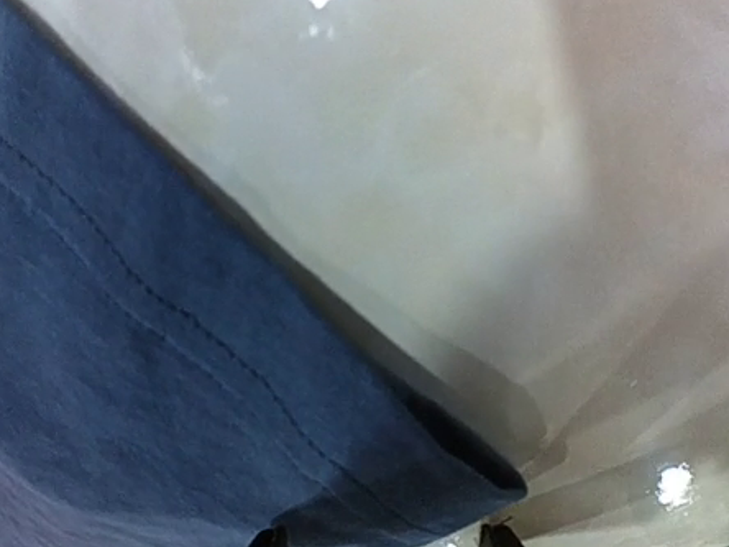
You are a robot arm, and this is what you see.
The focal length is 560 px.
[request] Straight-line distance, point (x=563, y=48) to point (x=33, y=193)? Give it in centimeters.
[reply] It comes to 7.7 cm.
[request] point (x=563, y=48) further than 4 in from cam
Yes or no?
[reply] no
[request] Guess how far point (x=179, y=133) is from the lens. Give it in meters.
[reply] Around 0.071 m.
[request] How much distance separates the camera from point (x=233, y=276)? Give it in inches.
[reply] Its depth is about 3.1 in.
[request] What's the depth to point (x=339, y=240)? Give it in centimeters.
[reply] Estimated at 7.3 cm.
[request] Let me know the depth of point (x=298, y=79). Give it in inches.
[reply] About 2.5 in.
